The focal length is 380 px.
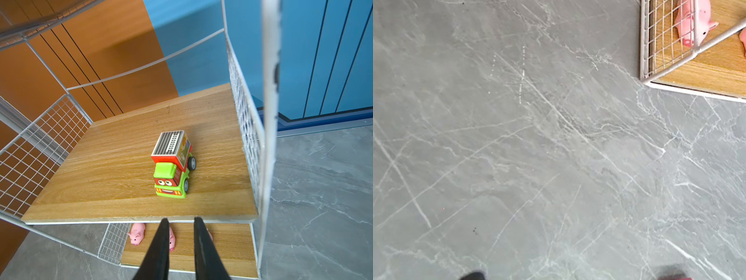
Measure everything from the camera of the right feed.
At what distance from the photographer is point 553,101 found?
0.983ft

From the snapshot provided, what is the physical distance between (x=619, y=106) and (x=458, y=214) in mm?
130

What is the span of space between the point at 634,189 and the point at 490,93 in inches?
5.01

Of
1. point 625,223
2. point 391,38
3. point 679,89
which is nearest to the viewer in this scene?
point 391,38

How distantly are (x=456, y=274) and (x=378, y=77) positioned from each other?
0.12 m

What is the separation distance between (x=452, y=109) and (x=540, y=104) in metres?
0.06

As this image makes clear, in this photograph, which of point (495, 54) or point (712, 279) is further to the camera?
point (712, 279)

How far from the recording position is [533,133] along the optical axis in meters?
0.29

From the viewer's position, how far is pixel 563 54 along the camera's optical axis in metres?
0.30

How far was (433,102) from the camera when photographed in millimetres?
280

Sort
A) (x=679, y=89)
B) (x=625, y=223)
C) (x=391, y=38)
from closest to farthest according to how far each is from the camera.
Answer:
(x=391, y=38) → (x=625, y=223) → (x=679, y=89)

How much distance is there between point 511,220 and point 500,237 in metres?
0.01

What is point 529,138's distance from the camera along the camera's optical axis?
0.962 feet

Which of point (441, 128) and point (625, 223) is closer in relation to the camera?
point (441, 128)

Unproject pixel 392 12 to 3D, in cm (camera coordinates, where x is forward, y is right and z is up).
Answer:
(27.9, -10.2, 7.9)

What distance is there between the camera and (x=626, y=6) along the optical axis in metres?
0.32

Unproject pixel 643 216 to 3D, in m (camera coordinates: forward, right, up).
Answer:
(0.309, 0.067, -0.057)

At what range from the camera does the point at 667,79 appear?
314 mm

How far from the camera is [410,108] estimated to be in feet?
0.91

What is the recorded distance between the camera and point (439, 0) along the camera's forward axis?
0.942 feet

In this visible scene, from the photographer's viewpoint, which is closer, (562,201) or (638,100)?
(562,201)

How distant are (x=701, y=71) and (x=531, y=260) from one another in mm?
193

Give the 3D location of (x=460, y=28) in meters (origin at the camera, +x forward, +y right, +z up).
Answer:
(0.289, -0.065, 0.074)
